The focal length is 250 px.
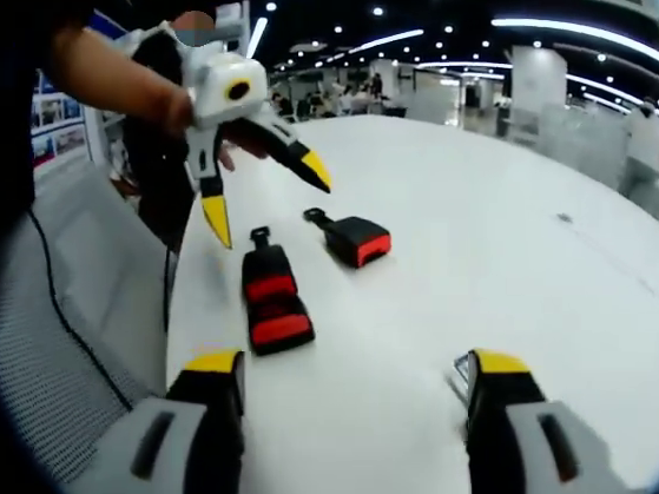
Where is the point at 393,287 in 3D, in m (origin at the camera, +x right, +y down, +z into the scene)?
(0.062, 0.039, 0.236)

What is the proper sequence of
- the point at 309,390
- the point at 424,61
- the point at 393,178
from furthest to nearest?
the point at 424,61 → the point at 393,178 → the point at 309,390

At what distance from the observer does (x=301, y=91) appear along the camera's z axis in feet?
16.436

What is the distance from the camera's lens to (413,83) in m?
4.629

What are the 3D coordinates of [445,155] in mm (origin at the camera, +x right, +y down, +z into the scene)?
(333, -268, 633)

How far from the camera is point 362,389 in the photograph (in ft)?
0.504

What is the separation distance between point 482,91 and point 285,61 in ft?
15.145

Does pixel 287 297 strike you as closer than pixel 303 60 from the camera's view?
Yes

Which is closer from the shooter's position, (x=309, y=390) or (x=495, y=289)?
(x=309, y=390)

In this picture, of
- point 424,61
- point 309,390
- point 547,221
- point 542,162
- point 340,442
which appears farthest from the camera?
point 424,61

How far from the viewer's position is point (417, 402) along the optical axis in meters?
0.139

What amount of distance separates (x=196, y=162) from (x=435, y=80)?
6244mm

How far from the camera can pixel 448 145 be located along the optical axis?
0.746m

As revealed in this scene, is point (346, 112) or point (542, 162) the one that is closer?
point (542, 162)

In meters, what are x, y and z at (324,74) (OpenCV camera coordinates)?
(-0.173, -4.103, 4.926)

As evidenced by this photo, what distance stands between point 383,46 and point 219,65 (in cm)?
639.6

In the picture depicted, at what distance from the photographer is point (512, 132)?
206.4 cm

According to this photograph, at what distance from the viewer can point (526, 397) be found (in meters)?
0.074

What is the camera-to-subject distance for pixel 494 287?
214 millimetres

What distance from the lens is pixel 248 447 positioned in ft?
0.391

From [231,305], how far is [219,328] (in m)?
0.029

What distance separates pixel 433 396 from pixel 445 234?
0.714 ft

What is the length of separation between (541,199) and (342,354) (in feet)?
1.674
